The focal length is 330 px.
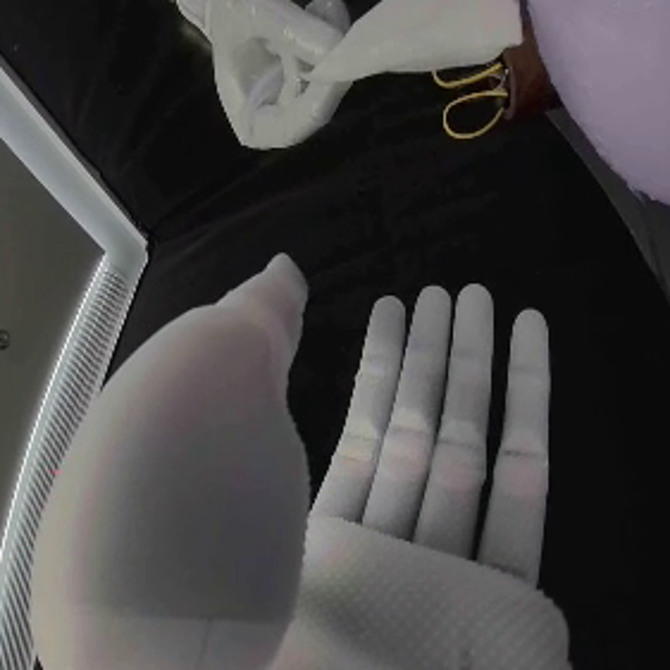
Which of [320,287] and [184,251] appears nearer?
[320,287]

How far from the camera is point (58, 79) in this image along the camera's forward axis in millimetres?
938

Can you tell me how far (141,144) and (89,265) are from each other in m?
0.535

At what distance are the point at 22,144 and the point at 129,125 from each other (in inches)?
20.27

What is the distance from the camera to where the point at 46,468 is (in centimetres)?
90.9

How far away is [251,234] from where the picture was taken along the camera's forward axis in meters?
1.148

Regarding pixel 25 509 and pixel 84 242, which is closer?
pixel 25 509

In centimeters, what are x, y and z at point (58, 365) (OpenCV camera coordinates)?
(-118.4, 8.6, 105.7)

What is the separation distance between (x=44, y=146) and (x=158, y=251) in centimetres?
74.9

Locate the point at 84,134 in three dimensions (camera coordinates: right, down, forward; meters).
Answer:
(-1.165, -0.815, 1.149)

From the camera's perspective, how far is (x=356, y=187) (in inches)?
38.30

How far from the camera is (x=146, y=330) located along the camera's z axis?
1.266 meters

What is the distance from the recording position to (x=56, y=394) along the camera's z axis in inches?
40.17

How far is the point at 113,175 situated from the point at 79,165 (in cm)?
18.2

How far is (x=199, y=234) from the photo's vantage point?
137.7 centimetres

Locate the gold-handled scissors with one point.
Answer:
(475, 101)

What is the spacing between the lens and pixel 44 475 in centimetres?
89.3
